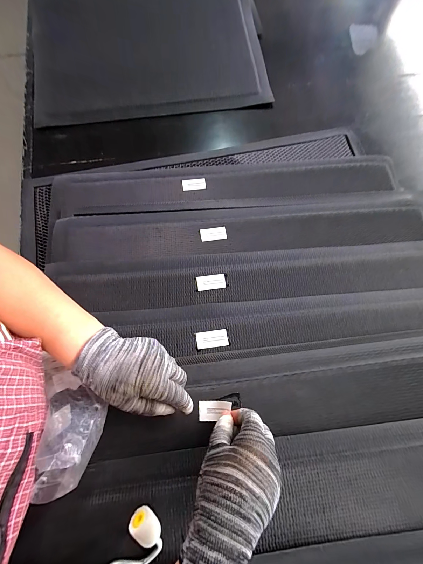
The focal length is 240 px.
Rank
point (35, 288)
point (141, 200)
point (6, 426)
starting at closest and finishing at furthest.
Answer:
point (6, 426) < point (35, 288) < point (141, 200)

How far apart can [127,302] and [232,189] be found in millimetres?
312

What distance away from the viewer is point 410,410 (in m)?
0.330

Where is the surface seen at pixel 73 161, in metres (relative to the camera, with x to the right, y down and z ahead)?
(-0.306, -0.266, 0.522)

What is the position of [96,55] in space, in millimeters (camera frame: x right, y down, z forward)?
(-340, -668, 696)

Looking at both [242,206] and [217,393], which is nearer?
[217,393]

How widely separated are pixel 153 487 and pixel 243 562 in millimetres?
136

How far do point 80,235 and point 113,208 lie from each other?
0.273ft

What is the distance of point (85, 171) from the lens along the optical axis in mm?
513

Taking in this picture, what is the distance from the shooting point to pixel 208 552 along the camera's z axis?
0.193m

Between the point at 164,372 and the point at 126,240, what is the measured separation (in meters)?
0.274

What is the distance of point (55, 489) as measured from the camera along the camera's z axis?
271mm

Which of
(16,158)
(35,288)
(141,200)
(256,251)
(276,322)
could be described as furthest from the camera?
(16,158)

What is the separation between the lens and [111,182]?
502mm

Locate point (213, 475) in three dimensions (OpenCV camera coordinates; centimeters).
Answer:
(0.2, 18.9, 23.0)

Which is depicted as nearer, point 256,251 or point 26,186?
point 256,251

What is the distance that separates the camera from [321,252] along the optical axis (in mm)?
439

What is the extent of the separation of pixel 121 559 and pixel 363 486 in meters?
0.298

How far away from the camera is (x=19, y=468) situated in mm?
223

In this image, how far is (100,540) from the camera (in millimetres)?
272

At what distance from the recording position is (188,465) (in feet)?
0.991

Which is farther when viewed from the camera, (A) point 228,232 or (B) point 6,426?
(A) point 228,232

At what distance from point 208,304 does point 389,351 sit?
28.7 cm
